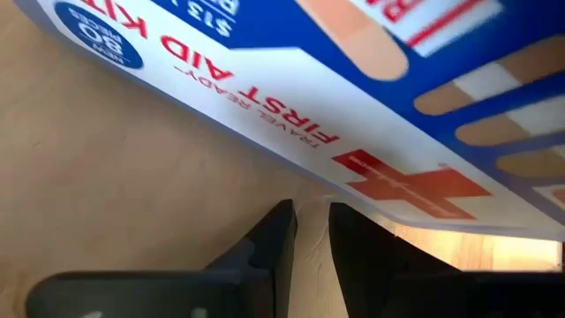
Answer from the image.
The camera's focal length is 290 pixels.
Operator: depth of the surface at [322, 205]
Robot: About 11.7 cm from the camera.
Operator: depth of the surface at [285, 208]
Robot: About 9.4 cm from the camera.
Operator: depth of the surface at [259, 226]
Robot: About 8.0 cm from the camera.
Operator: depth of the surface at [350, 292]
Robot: About 7.9 cm from the camera.
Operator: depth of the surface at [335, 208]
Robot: About 9.6 cm from the camera.
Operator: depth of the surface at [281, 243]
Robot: About 7.0 cm from the camera.
